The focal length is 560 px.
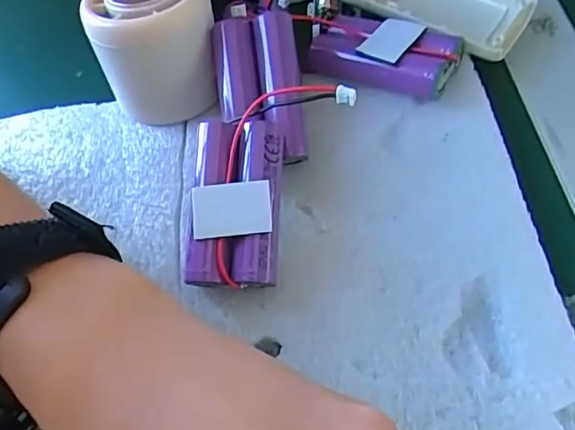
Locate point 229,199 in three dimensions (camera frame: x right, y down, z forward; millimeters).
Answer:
(-23, -6, 216)

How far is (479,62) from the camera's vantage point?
270mm

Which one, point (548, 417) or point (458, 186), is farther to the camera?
point (458, 186)

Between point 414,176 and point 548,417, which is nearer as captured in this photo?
point 548,417

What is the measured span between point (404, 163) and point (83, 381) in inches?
6.31

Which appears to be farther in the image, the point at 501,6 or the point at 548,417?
the point at 501,6

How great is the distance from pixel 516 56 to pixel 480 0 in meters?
0.034

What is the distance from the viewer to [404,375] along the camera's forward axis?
204 millimetres

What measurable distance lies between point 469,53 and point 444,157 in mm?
58

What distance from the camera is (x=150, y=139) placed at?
10.36 inches

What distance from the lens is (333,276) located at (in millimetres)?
226

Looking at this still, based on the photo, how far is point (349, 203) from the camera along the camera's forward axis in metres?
0.241

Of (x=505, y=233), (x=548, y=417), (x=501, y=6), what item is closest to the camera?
(x=548, y=417)

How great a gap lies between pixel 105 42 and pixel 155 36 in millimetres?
21

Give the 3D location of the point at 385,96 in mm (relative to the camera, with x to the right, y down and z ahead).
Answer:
(47, -57, 265)

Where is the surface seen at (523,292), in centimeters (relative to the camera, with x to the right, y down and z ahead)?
(9.1, 3.0, 21.5)

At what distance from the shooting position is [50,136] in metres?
0.271

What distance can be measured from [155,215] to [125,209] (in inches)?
0.59

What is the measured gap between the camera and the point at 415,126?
25.4 centimetres

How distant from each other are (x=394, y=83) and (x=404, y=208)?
63 millimetres

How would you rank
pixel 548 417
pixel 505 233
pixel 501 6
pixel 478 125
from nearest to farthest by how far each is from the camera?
pixel 548 417, pixel 505 233, pixel 478 125, pixel 501 6

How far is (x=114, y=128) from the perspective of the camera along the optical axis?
10.70 inches

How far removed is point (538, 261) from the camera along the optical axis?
22.0cm
